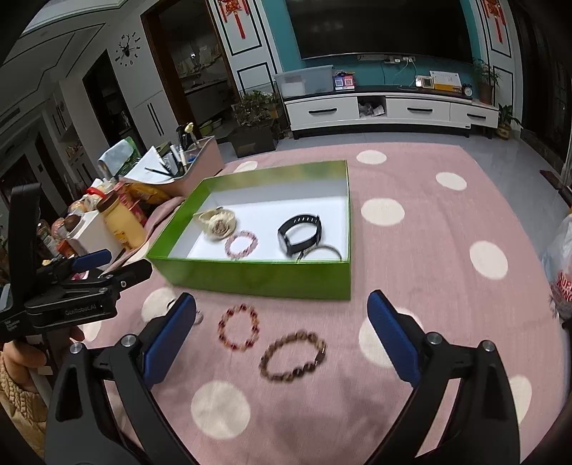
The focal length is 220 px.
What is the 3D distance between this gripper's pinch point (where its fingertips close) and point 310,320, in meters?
0.12

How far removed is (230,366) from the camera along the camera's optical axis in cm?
20.9

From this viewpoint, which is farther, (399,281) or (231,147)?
(231,147)

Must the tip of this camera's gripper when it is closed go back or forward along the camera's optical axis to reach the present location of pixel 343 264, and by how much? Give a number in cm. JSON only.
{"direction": "forward", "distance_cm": 6.3}

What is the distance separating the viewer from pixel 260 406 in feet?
0.56

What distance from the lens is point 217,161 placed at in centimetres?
59.5

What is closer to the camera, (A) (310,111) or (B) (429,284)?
(B) (429,284)

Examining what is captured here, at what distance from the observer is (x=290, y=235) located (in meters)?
0.34

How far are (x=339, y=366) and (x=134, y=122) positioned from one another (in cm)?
347.5

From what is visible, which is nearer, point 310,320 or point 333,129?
point 310,320

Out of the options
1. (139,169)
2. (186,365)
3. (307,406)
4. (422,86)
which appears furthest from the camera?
(422,86)

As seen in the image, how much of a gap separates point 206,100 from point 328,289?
358.2cm

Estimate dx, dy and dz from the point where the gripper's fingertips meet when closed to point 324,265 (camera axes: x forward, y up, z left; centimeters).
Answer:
(6.8, 0.6, -3.7)

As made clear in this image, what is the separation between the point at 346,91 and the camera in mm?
1445

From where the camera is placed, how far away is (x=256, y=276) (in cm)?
23.3

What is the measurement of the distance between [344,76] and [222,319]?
1.92 metres

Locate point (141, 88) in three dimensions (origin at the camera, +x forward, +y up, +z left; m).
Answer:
(1.927, 1.838, 1.812)

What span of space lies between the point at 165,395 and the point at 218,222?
27.7cm

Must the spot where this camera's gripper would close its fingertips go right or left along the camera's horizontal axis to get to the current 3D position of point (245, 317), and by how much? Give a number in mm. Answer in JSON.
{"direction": "left", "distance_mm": 47}

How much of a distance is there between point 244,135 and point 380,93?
3.902 feet

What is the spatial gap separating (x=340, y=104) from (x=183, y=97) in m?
1.98

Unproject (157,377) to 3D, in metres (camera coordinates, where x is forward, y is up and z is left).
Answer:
(0.061, -0.057, 0.049)

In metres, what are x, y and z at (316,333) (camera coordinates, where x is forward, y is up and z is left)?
(0.219, -0.110, -0.036)

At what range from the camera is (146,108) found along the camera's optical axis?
2145 millimetres

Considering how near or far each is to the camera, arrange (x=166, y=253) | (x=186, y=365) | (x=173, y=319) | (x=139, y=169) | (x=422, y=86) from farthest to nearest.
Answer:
(x=422, y=86) → (x=139, y=169) → (x=166, y=253) → (x=186, y=365) → (x=173, y=319)

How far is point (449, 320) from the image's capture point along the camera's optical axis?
0.18 m

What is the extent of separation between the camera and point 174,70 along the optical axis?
1934mm
